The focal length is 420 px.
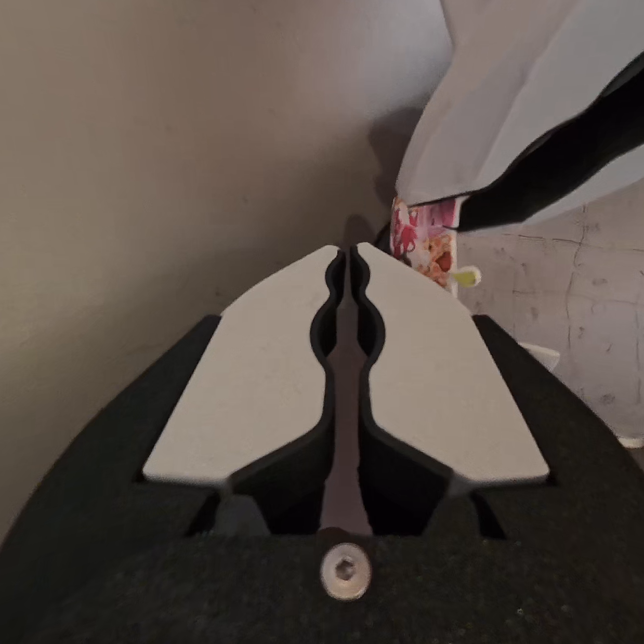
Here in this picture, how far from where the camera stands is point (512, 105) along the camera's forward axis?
0.072 meters

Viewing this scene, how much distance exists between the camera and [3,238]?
0.424ft

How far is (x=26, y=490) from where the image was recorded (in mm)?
121

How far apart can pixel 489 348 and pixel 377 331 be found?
2.4cm

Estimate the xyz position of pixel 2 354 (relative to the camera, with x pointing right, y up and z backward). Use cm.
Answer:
(-8.7, -0.8, -12.4)

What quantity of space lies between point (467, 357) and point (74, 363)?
11.2 centimetres

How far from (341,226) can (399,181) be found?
79mm

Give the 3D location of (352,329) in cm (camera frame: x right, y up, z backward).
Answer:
(1.4, -0.2, -17.2)

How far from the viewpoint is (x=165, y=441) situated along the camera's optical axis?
73 mm

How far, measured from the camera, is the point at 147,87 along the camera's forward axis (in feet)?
0.516

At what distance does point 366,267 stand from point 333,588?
0.245 feet

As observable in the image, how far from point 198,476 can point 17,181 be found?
0.121 meters

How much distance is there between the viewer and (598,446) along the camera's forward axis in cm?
6.6

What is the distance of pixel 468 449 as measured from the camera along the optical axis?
0.067 metres

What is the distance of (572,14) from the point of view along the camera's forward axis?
2.33 inches

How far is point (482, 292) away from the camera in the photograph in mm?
201

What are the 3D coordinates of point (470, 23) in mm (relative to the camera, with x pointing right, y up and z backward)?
(31, 62, -79)
